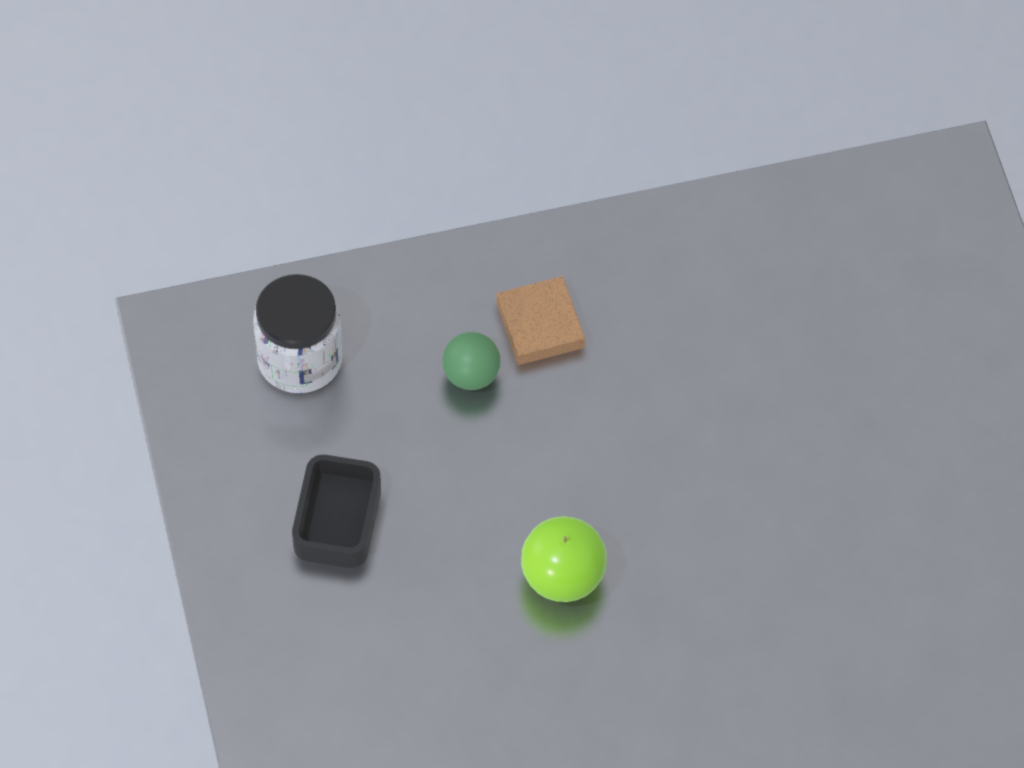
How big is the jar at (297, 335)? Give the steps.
Physical size ≈ 12.0 cm
Endpoints: (292, 274), (302, 392)
Size in pixels = √((302 − 292)² + (392 − 274)²) = 118 px
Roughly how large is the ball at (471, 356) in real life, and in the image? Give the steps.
Physical size ≈ 5.5 cm
Endpoints: (471, 332), (471, 389)
Size in pixels = 389 − 332 = 57 px
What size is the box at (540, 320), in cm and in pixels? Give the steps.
Physical size ≈ 7.7 cm
Endpoints: (531, 284), (550, 356)
Size in pixels = √((550 − 531)² + (356 − 284)²) = 74 px
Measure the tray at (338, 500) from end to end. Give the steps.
Physical size ≈ 10.6 cm
Endpoints: (325, 563), (347, 458)
Size in pixels = √((347 − 325)² + (563 − 458)²) = 107 px
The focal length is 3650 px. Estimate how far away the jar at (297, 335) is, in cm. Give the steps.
Depth = focal length × physical size / size in pixels = 3650 × 12.0 / 118 = 371.2 cm
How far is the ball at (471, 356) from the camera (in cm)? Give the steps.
Depth = focal length × physical size / size in pixels = 3650 × 5.5 / 57 = 352.2 cm
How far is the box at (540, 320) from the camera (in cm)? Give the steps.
Depth = focal length × physical size / size in pixels = 3650 × 7.7 / 74 = 379.8 cm
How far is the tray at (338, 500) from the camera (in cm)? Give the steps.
Depth = focal length × physical size / size in pixels = 3650 × 10.6 / 107 = 361.6 cm
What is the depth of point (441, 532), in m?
3.489
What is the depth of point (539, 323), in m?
3.577
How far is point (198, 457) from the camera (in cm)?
352.6
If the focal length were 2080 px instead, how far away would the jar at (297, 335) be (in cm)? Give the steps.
Depth = focal length × physical size / size in pixels = 2080 × 12.0 / 118 = 211.5 cm
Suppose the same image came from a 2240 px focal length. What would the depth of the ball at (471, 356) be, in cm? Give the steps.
Depth = focal length × physical size / size in pixels = 2240 × 5.5 / 57 = 216.1 cm
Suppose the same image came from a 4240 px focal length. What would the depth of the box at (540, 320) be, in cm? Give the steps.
Depth = focal length × physical size / size in pixels = 4240 × 7.7 / 74 = 441.2 cm
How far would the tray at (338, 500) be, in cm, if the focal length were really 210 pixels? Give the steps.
Depth = focal length × physical size / size in pixels = 210 × 10.6 / 107 = 20.8 cm
